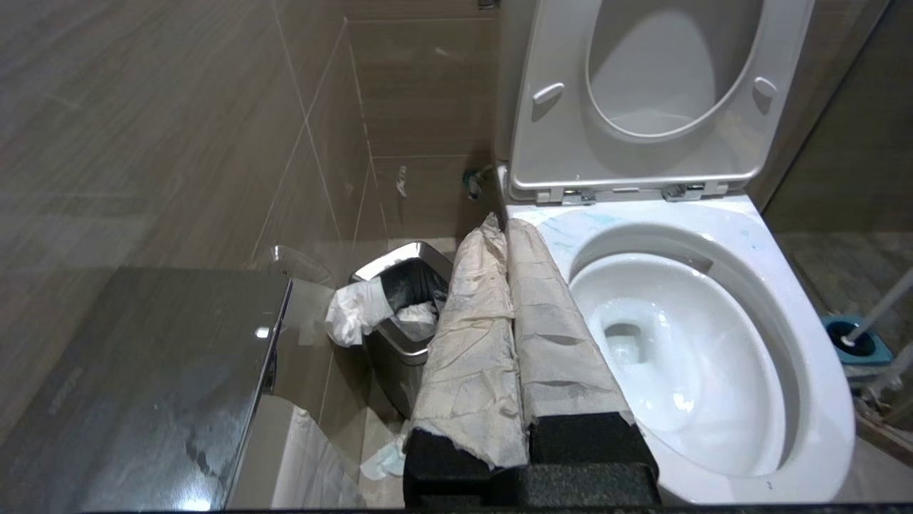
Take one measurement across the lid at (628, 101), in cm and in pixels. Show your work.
Physical size ≈ 37.6 cm
Edge pixels: (518, 101), (784, 101)
Size in pixels = 784 - 518 = 266 px
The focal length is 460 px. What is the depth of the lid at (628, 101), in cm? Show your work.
Distance from the camera = focal length × physical size / size in pixels = 460 × 37.6 / 266 = 65.0 cm
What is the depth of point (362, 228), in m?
1.034
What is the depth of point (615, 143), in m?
0.676
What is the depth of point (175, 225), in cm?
33.1
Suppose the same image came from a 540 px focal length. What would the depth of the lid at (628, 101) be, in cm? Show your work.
Distance from the camera = focal length × physical size / size in pixels = 540 × 37.6 / 266 = 76.3 cm
